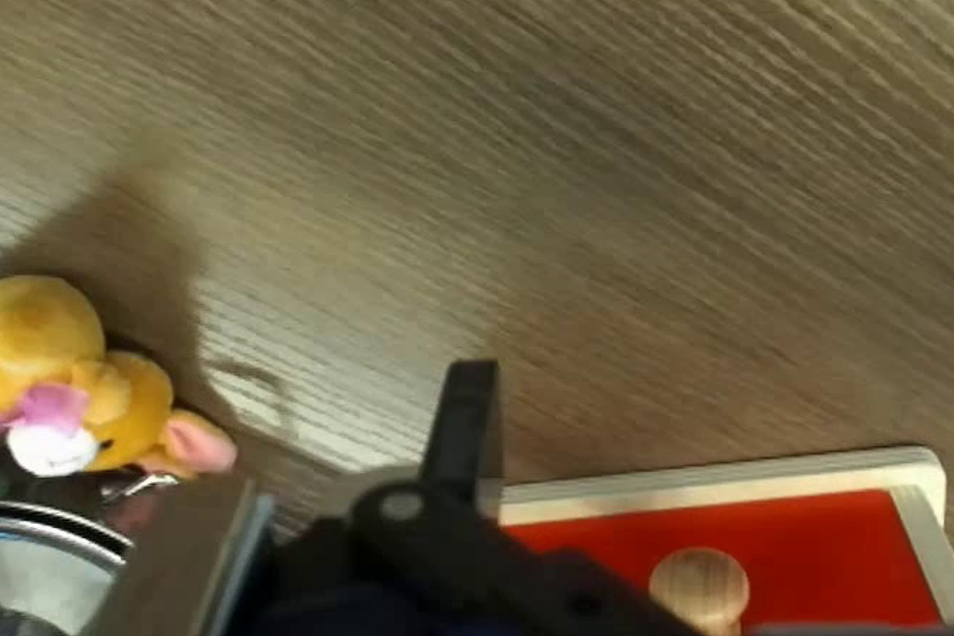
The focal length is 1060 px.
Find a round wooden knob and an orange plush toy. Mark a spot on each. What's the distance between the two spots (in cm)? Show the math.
Round wooden knob: at (700, 577), depth ≈ 24.9 cm
Orange plush toy: at (15, 366), depth ≈ 23.9 cm
Offset in the image plane ≈ 16.4 cm
Depth offset = 24.9 - 23.9 = 1.0 cm
Distance = √(offset in the image plane² + depth offset²) = √(16.4² + 1.0²) = 16.4 cm
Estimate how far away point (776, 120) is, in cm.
25.7
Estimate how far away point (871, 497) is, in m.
0.297
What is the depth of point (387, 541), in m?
0.108
